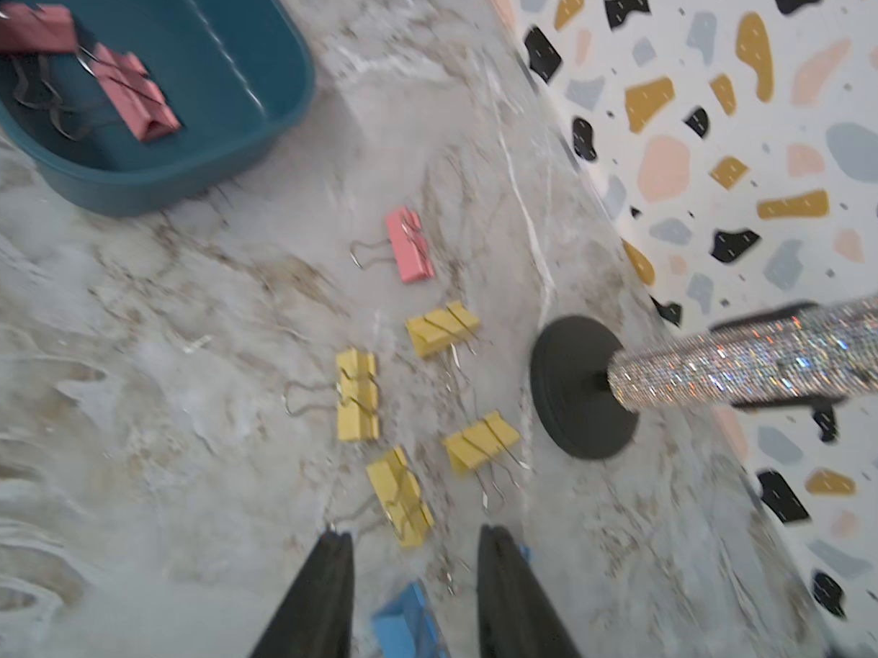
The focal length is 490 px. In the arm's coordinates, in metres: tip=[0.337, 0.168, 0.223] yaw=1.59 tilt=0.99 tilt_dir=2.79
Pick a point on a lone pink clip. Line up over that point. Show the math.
Lone pink clip: pixel (408, 242)
Spot straight below the gripper: (231, 525)
Error right in the image ≈ 0.092 m
Error up in the image ≈ 0.175 m
Image right, in the arm's axes = (cos(yaw), sin(yaw)) = (cos(1.59), sin(1.59)) = (-0.019, 1.000)
Image up, in the arm's axes = (-sin(yaw), cos(yaw)) = (-1.000, -0.019)
Move = error right × image right + error up × image up = 0.092 × (-0.019, 1.000) + 0.175 × (-1.000, -0.019) = (-0.177, 0.089) m
New position = tip + move = (0.337, 0.168) + (-0.177, 0.089) = (0.160, 0.257) m
Distance to move = √((-0.177)² + 0.089²) = 0.198 m
Lined up already (within 0.02 m)? 0.198 ≥ 0.02, so no
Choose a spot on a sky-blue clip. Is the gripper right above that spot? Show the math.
Sky-blue clip: pixel (408, 639)
Spot straight below the gripper: (231, 525)
Error right in the image ≈ 0.098 m
Error up in the image ≈ -0.052 m
Image right, in the arm's axes = (cos(yaw), sin(yaw)) = (cos(1.59), sin(1.59)) = (-0.019, 1.000)
Image up, in the arm's axes = (-sin(yaw), cos(yaw)) = (-1.000, -0.019)
Move = error right × image right + error up × image up = 0.098 × (-0.019, 1.000) + (-0.052) × (-1.000, -0.019) = (0.050, 0.099) m
New position = tip + move = (0.337, 0.168) + (0.050, 0.099) = (0.387, 0.267) m
Distance to move = √(0.050² + 0.099²) = 0.111 m
Lined up (within 0.02 m)? 0.111 ≥ 0.02, so no
